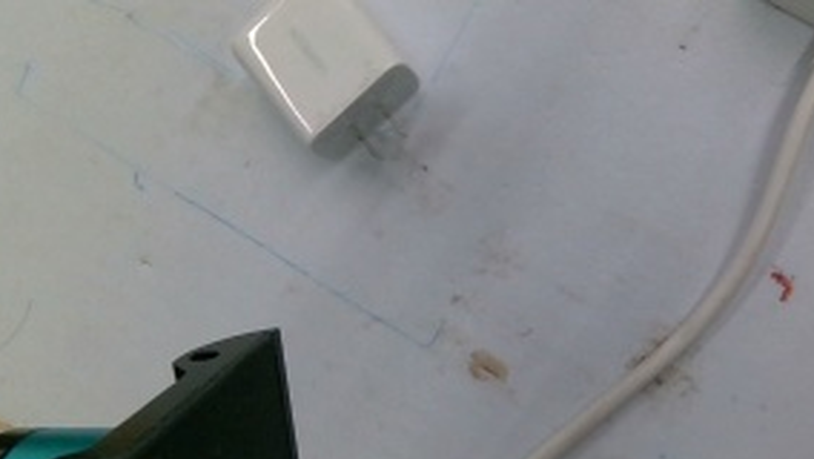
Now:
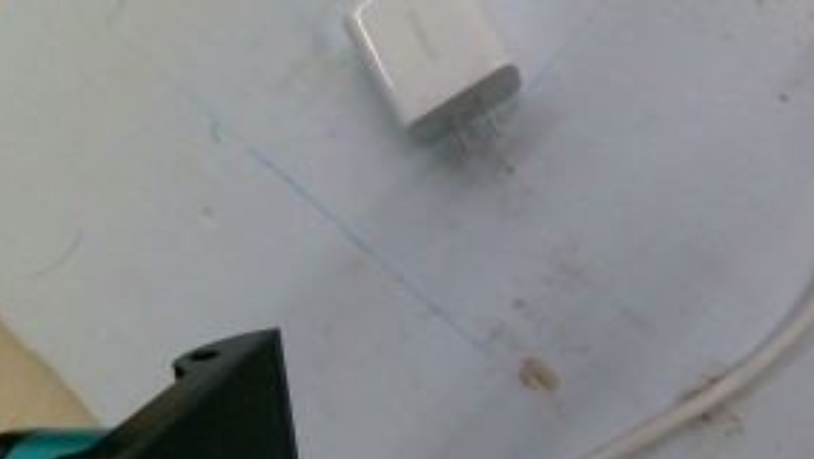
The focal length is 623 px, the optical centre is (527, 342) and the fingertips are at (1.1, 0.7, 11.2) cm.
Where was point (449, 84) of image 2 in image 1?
[343, 94]
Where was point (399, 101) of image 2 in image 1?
[299, 120]
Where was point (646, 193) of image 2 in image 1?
[562, 167]
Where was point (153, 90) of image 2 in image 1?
[72, 150]
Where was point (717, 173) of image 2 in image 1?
[629, 135]
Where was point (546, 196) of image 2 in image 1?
[464, 188]
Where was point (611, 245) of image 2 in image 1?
[537, 225]
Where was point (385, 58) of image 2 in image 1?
[280, 79]
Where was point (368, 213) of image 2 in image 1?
[296, 235]
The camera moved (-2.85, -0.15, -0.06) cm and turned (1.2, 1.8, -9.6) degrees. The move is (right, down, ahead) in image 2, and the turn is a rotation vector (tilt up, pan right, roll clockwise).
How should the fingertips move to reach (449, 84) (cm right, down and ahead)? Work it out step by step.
Match in image 1: (343, 94)
Lens distortion: small
Corrected for the turn = (343, 94) rotated by (-1.2, -1.8, 9.6) degrees = (366, 78)
Parallax in x = 366 - 449 = -83 px
Pixels from centre = 366 - 527 = -161 px
Depth = (focal length * move right - pixels from centre * move ahead) / parallax = (623 * (-2.85) - (-161) * (-0.06)) / (-83) = (-1775.55 - 9.66) / (-83) = -1785.21 / (-83) = 21.5 cm
Right of the camera = (x - centre x) * depth / focal length = (449 - 527) * 21.5 / 623 = -2.7 cm
Down from the camera = (y - centre y) * depth / focal length = (84 - 342) * 21.5 / 623 = -8.9 cm
From the fingertips = (right, down, depth) - fingertips = (-2.7, -8.9, 21.5) - (1.1, 0.7, 11.2) = (-3.8, -9.6, 10.3) cm
Between the fingers? no
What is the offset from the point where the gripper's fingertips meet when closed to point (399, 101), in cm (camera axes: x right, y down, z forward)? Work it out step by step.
Match in image 1: (299, 120)
Lens distortion: small
Corrected for the turn = (299, 120) rotated by (-1.2, -1.8, 9.6) degrees = (318, 96)
Parallax in x = 318 - 399 = -81 px
Pixels from centre = 318 - 527 = -209 px
Depth = (focal length * move right - pixels from centre * move ahead) / parallax = (623 * (-2.85) - (-209) * (-0.06)) / (-81) = (-1775.55 - 12.54) / (-81) = -1788.09 / (-81) = 22.1 cm
Right of the camera = (x - centre x) * depth / focal length = (399 - 527) * 22.1 / 623 = -4.5 cm
Down from the camera = (y - centre y) * depth / focal length = (101 - 342) * 22.1 / 623 = -8.5 cm
From the fingertips = (right, down, depth) - fingertips = (-4.5, -8.5, 22.1) - (1.1, 0.7, 11.2) = (-5.6, -9.2, 10.9) cm
Between the fingers? no
